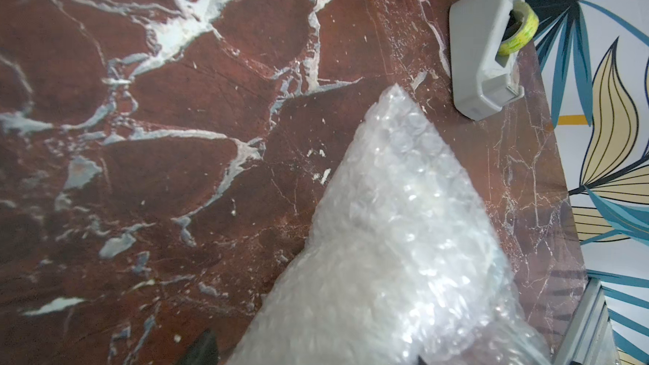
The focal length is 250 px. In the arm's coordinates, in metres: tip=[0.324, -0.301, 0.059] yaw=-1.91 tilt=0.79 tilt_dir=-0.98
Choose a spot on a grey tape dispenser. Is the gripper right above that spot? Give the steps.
Grey tape dispenser: pixel (485, 54)
Where the gripper would land: (296, 336)
Error right in the image ≈ 0.216 m
Error up in the image ≈ 0.198 m
Image right, in the arm's axes = (cos(yaw), sin(yaw)) = (cos(-1.91), sin(-1.91)) = (-0.333, -0.943)
Image up, in the arm's axes = (-sin(yaw), cos(yaw)) = (0.943, -0.333)
Move = error right × image right + error up × image up = 0.216 × (-0.333, -0.943) + 0.198 × (0.943, -0.333) = (0.115, -0.270) m
Goal = tip + move = (0.324, -0.301) + (0.115, -0.270) = (0.439, -0.571) m
Distance to move = √(0.115² + (-0.270)²) = 0.293 m
Lined up (within 0.02 m)? 0.293 ≥ 0.02, so no
